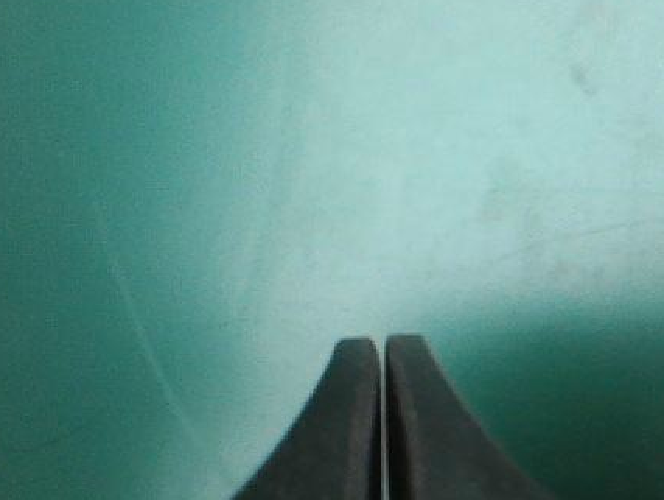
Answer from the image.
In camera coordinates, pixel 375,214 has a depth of 30.4 cm.
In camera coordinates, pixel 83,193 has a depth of 28.4 cm.
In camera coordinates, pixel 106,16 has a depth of 28.9 cm.
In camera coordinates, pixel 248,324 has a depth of 29.2 cm.
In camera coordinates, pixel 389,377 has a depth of 10.4 cm.
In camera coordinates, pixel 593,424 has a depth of 31.8 cm.
